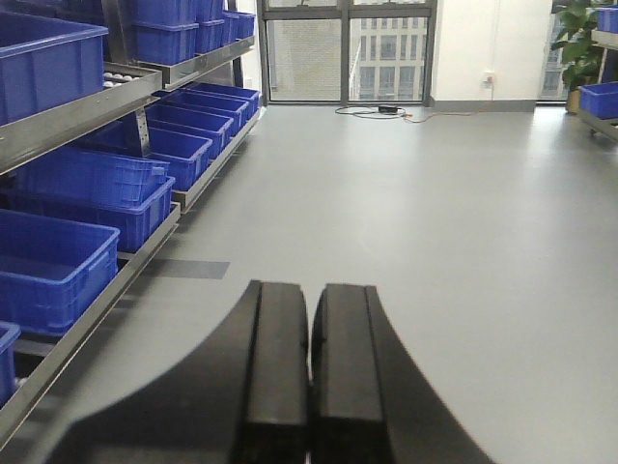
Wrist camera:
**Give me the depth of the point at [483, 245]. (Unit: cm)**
206.4 centimetres

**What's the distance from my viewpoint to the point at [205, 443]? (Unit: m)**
0.067 metres

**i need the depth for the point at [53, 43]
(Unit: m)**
1.177 metres

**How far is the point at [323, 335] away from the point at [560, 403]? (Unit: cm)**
143.2 centimetres

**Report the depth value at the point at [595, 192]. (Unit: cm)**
255.5 centimetres

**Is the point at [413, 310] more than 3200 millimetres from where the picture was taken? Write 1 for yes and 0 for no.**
0

